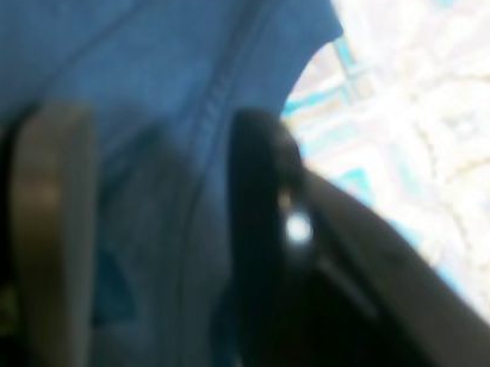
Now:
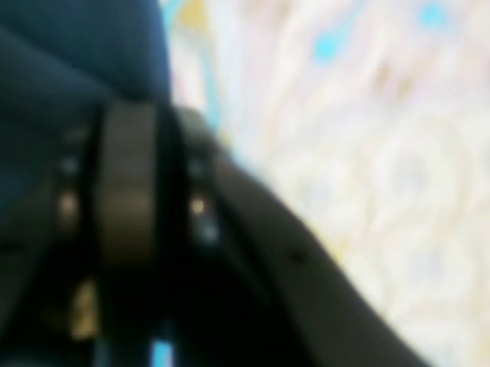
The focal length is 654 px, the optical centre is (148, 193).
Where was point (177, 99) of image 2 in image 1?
[312, 65]
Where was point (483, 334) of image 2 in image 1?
out of view
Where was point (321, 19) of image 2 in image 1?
out of view
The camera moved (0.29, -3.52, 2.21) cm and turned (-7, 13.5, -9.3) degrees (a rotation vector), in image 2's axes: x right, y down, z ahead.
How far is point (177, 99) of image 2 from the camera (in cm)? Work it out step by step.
Match in image 1: (312, 65)
Lens distortion: small
With the camera's turn undone = (312, 65) rotated by (7, -13.5, 9.3) degrees = (182, 2)
Shift in y = 2 - 99 = -97 px
Pixels from centre = 2 - 193 = -191 px
Depth = (focal length * move down - pixels from centre * move ahead) / shift = (654 * (-3.52) - (-191) * 2.21) / (-97) = (-2302.08 - (-422.11)) / (-97) = -1879.97 / (-97) = 19.4 cm
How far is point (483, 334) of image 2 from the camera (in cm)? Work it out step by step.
Match in image 1: out of view, so can't triangulate
Estimated depth ≈ 19.2 cm
